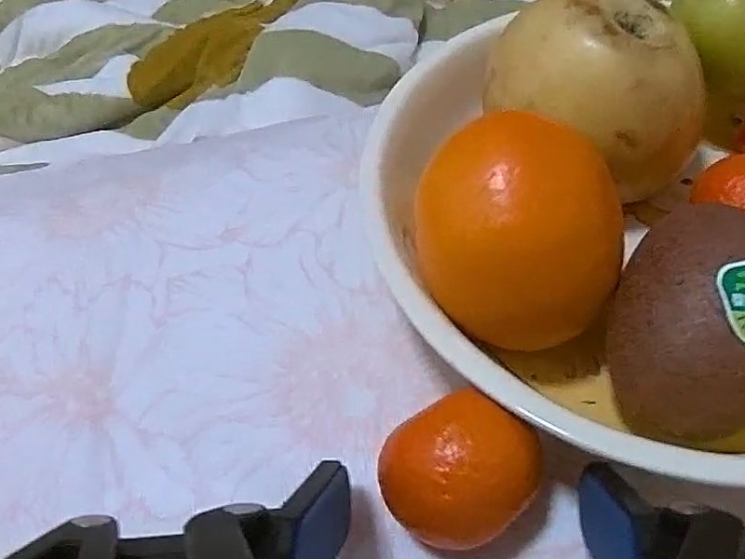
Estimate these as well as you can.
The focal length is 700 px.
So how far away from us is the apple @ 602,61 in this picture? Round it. 0.18 m
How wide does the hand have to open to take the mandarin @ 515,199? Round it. 0.05 m
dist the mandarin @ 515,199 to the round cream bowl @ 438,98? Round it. 0.09 m
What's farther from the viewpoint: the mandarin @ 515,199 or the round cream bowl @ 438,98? the round cream bowl
